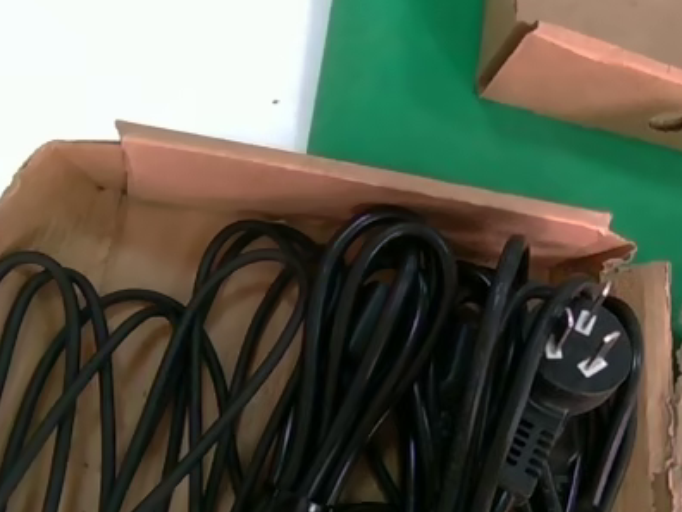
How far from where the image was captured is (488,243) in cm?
25.9

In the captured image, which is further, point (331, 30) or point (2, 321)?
point (331, 30)

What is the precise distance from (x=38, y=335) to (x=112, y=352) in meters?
0.025

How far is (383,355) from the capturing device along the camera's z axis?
219 millimetres

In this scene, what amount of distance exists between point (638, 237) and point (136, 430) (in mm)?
226

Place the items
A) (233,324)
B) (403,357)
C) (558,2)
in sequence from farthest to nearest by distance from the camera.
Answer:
(558,2) → (233,324) → (403,357)

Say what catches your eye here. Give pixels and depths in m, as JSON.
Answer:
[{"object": "three-pin plug", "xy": [570, 355], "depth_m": 0.203}]

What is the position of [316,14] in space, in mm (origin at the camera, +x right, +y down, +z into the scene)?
(-11, -110, 312)

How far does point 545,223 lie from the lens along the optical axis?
24.0 centimetres

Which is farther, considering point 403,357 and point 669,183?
point 669,183

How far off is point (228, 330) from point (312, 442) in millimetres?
58

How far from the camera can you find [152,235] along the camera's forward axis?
0.259 meters

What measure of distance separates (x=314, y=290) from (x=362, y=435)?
0.051 meters

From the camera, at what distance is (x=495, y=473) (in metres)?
0.191

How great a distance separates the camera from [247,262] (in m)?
0.253

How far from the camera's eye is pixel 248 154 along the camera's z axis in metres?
0.220

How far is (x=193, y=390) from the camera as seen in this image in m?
0.239

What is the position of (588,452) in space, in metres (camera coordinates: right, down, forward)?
(0.089, 0.071, 0.234)
